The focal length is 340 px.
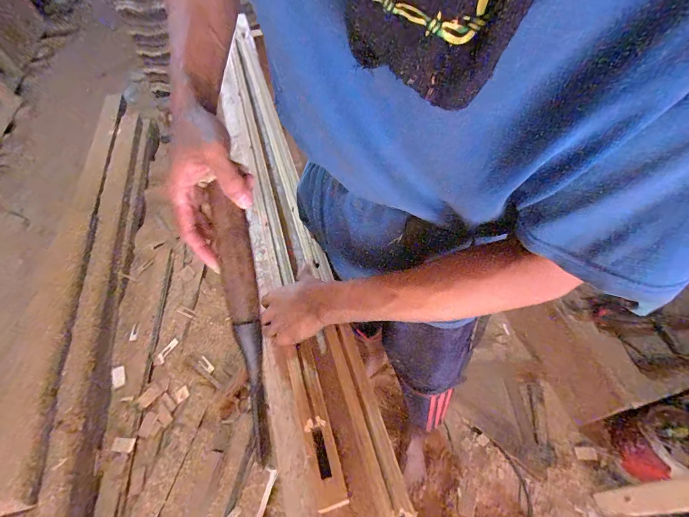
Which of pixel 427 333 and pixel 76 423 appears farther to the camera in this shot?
pixel 76 423

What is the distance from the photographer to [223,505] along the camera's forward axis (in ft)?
3.026

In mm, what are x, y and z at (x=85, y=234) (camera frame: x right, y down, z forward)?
(-1050, -97, 1384)

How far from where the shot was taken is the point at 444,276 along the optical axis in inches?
13.44

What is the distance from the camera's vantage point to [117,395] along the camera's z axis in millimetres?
1141

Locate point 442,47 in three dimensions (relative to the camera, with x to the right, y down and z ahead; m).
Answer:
(0.058, -0.126, 0.204)

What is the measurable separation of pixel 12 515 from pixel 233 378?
593 millimetres

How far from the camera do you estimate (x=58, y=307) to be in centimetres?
126.7

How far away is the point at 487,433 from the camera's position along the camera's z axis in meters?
1.121

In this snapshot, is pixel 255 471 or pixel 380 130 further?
pixel 255 471

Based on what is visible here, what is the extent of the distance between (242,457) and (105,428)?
47.4cm

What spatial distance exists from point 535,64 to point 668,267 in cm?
15.6

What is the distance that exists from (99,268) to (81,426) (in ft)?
1.947

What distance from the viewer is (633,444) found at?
1006 mm

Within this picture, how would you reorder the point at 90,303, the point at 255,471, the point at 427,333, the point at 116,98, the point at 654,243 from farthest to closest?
the point at 116,98, the point at 90,303, the point at 255,471, the point at 427,333, the point at 654,243

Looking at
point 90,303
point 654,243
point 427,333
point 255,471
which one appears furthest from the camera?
point 90,303

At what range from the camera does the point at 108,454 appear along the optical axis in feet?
3.408

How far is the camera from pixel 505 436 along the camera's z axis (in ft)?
3.637

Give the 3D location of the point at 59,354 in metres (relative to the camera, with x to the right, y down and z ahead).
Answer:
(-0.946, 0.318, 1.133)

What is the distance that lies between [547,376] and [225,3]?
1391 mm

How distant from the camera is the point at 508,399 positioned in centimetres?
117.7

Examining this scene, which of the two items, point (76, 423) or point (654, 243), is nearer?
point (654, 243)

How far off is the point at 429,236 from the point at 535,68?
0.635ft
